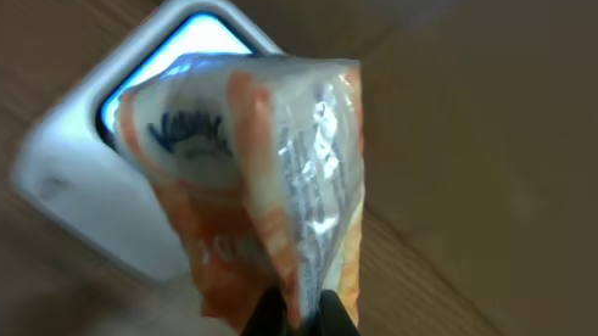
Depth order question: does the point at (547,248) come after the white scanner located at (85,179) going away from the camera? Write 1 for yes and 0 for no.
1
